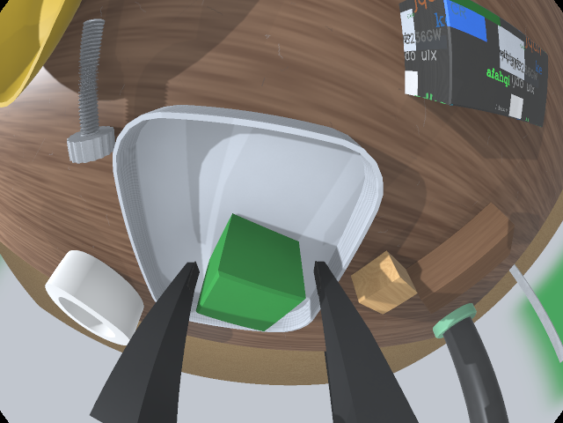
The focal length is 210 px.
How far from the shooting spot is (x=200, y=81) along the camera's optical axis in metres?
0.082

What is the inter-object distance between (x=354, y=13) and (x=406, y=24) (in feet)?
0.083

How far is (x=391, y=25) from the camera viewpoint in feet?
0.215

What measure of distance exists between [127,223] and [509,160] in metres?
0.283

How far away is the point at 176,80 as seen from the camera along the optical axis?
80mm

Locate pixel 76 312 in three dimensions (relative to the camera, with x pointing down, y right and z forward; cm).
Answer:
(12.0, -24.3, 15.1)

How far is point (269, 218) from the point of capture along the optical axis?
124 millimetres

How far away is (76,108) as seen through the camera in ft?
0.254

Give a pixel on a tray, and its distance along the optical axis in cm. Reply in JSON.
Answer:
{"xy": [246, 181], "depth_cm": 11.0}

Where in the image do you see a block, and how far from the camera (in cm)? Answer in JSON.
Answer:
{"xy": [383, 284], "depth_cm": 13.4}

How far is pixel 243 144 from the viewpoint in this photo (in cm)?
9.9

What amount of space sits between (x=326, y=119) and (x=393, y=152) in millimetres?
43

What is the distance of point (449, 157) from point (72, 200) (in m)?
0.277

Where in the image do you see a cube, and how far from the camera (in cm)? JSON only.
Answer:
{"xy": [252, 276], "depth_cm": 9.3}

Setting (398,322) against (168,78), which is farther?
(398,322)

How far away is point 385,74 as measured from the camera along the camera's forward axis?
0.081m

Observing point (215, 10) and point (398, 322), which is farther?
point (398, 322)

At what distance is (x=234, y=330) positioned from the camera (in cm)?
21.9

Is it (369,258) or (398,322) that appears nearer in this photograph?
(369,258)

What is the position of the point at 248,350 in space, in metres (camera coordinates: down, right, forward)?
(1.478, -0.352, 1.942)

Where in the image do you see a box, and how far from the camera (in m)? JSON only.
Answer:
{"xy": [456, 70], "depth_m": 0.048}

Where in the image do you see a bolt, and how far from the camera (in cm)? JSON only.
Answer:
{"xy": [91, 136], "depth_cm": 7.3}
